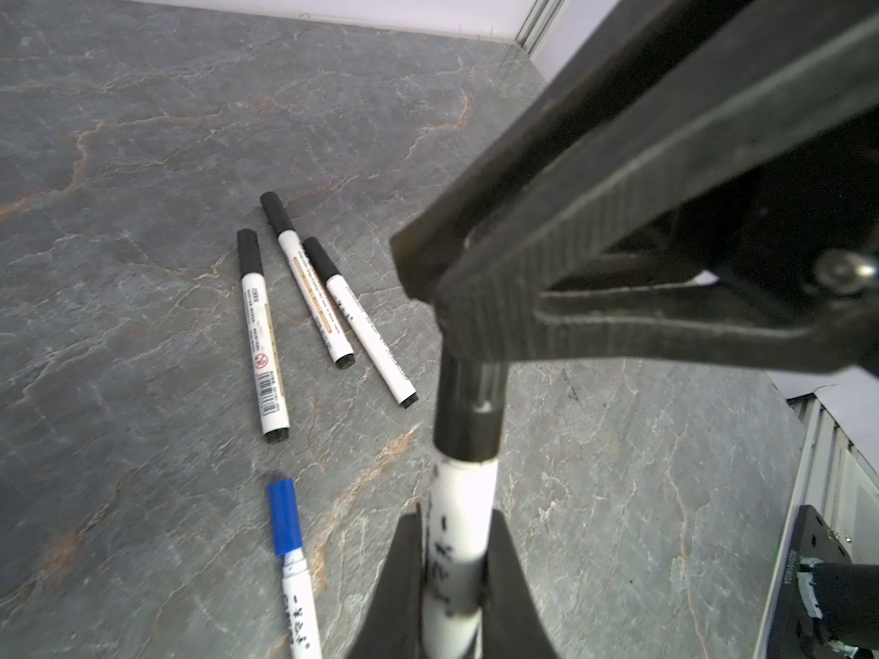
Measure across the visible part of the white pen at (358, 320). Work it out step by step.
Real size ≈ 13.7 cm
Opposite edges: (307, 238), (411, 404)
Apparent size = √((411 - 307)² + (404 - 238)²) = 196 px
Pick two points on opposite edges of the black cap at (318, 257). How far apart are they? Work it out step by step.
Real size ≈ 3.3 cm
Opposite edges: (307, 238), (330, 277)
Apparent size = √((330 - 307)² + (277 - 238)²) = 45 px
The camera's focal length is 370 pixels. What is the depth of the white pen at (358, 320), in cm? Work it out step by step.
Depth = focal length · real size / apparent size = 370 · 13.7 / 196 = 25.9 cm
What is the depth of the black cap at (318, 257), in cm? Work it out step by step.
Depth = focal length · real size / apparent size = 370 · 3.3 / 45 = 27.1 cm
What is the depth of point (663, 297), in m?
0.069
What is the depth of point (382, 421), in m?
0.255
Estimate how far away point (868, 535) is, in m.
0.466
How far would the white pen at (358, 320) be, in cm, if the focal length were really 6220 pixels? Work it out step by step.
Depth = focal length · real size / apparent size = 6220 · 13.7 / 196 = 434.8 cm
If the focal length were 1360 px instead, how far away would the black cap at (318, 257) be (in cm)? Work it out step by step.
Depth = focal length · real size / apparent size = 1360 · 3.3 / 45 = 99.7 cm
